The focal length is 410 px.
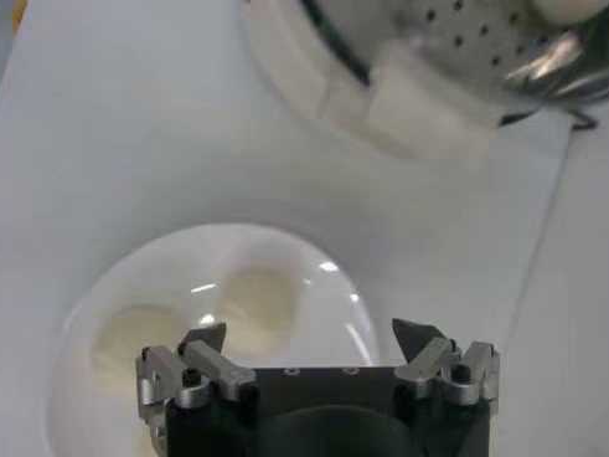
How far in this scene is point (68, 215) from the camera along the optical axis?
346mm

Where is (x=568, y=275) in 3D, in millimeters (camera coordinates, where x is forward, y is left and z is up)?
(476, -305, -54)

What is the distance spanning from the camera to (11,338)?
1.107 ft

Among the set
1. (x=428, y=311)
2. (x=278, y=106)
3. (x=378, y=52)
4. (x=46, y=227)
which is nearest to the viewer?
(x=378, y=52)

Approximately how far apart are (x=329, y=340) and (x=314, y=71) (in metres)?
0.262

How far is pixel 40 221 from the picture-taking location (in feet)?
1.113

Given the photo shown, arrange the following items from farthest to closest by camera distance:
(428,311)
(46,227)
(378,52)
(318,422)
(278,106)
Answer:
1. (428,311)
2. (278,106)
3. (46,227)
4. (378,52)
5. (318,422)

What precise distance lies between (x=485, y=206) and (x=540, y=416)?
24.2 centimetres

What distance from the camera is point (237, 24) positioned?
38.3cm

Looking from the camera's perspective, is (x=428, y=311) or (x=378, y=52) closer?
(x=378, y=52)

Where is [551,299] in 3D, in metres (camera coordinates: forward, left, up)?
(0.487, -0.292, -0.084)

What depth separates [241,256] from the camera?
381 mm

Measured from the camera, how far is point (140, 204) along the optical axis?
365 millimetres

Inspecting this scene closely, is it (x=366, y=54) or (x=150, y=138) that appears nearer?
(x=366, y=54)

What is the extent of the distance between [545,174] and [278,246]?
0.356m

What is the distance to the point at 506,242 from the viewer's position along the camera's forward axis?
1.640 ft

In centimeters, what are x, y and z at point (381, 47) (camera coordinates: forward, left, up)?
(22.9, -4.2, 10.0)

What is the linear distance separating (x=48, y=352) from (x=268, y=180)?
25.0 cm

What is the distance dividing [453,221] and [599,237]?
15.8 cm

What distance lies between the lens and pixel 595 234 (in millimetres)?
463

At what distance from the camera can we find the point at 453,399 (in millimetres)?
147

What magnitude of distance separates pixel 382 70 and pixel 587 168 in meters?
0.408

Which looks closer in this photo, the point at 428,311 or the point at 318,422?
the point at 318,422
